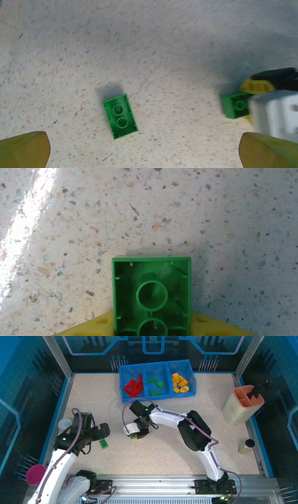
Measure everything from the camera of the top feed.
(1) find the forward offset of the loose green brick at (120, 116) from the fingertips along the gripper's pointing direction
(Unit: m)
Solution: 0.121 meters more.
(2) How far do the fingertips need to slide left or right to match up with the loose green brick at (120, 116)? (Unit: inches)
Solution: I'd say 1.1 inches to the left.
